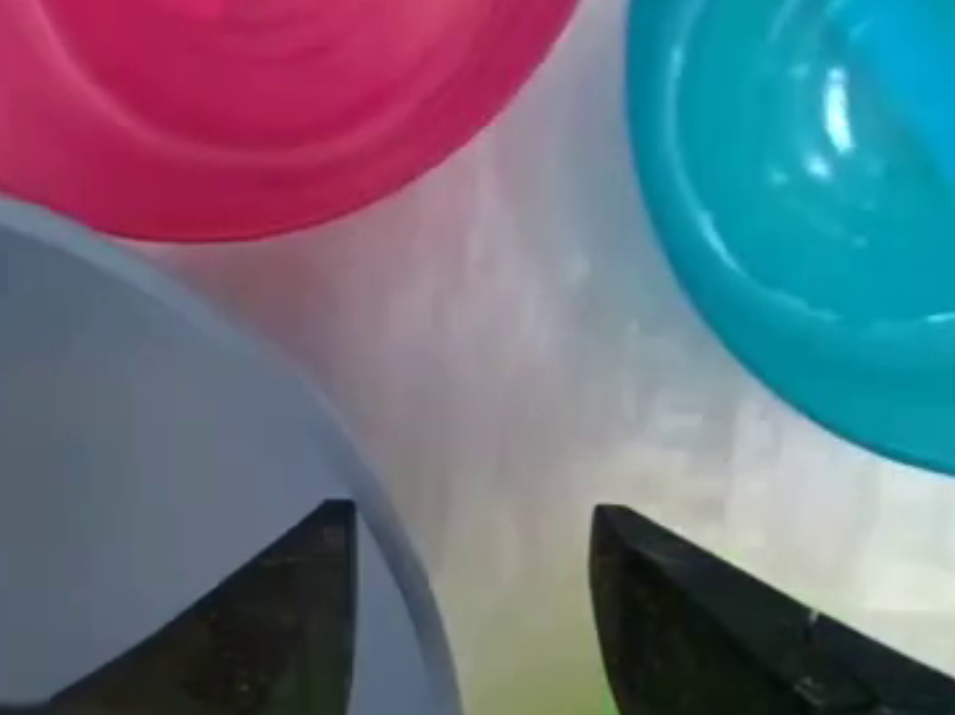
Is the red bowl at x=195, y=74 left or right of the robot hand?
Left
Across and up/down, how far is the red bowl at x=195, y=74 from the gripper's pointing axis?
1.9in left and 2.2in up
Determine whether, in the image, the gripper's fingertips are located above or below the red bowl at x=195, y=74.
Below
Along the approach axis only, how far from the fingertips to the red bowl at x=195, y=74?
3.0in
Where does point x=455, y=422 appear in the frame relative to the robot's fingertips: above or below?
Above
